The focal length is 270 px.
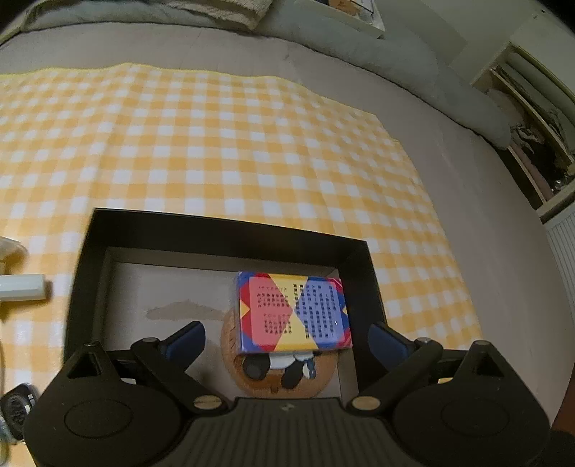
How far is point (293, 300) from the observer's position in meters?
0.20

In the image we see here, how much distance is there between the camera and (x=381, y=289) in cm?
27.9

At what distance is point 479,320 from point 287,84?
20.00 inches

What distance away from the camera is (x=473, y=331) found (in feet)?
1.04

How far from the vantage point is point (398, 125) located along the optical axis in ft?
1.78

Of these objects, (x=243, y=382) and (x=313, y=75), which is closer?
(x=243, y=382)

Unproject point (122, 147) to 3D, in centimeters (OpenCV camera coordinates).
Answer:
(-18.0, -12.7, 23.6)

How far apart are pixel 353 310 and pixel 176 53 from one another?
1.765ft

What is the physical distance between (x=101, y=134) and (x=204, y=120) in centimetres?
13.2

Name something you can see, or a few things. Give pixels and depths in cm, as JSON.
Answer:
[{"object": "black open box", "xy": [222, 230], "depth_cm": 17.3}, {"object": "panda", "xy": [284, 377], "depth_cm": 18.9}]

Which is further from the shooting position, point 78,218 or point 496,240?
point 496,240

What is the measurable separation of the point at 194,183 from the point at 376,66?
0.81 metres

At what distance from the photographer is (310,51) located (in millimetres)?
601

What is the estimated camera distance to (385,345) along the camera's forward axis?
12.0 cm

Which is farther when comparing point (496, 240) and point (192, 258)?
point (496, 240)

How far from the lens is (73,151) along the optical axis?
20.7cm

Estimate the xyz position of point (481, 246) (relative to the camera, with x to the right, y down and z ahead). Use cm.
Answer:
(40.0, -3.3, 44.7)

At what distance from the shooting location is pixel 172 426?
1.93 inches
